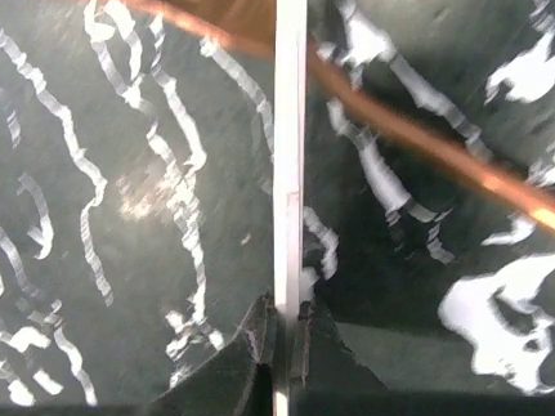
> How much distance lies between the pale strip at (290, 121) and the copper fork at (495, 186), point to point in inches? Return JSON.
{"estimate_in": 1.8}
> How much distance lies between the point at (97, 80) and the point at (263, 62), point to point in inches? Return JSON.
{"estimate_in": 1.8}
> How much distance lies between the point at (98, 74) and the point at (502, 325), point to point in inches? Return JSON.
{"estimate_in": 4.6}
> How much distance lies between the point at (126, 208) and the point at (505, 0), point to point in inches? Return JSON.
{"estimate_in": 4.2}
